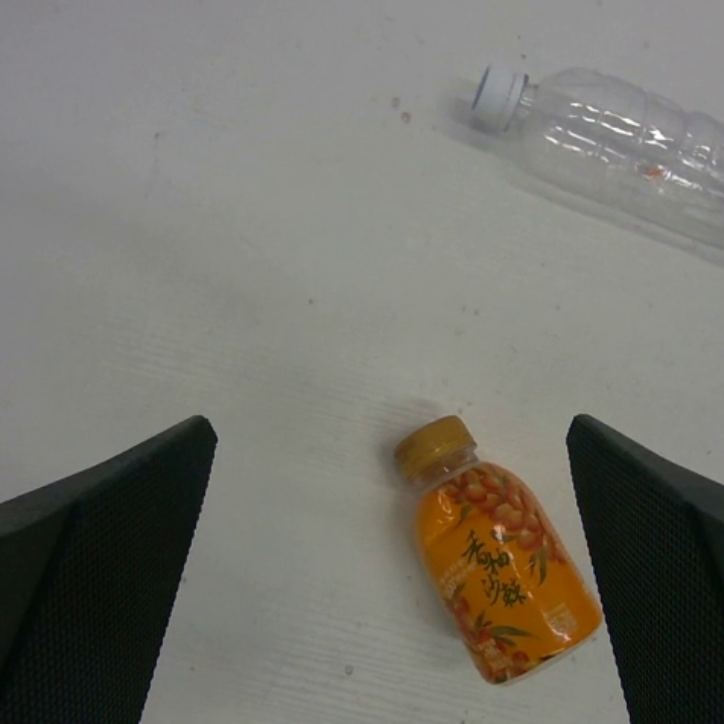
How much do the fingers need to go left or right to get in line with the orange bottle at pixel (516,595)?
right 2 inches
How much distance separates the camera from the orange bottle?
10 inches
